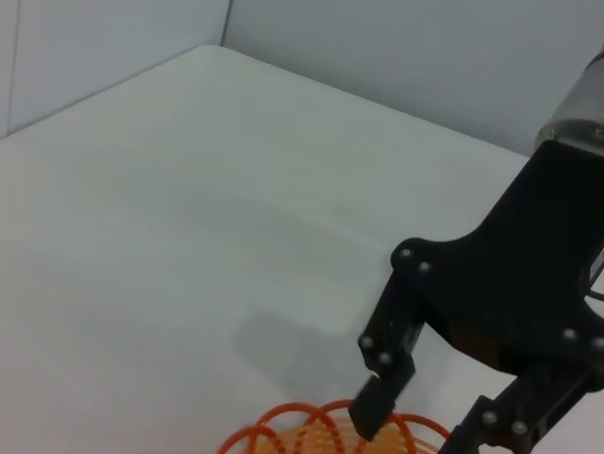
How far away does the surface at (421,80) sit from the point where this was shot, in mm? approximately 857mm
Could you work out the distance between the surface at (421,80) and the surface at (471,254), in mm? approximately 562mm
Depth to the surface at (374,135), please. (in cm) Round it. approximately 80cm
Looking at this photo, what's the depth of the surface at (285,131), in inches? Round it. approximately 30in
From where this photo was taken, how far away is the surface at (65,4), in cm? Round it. approximately 59cm
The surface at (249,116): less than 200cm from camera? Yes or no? yes
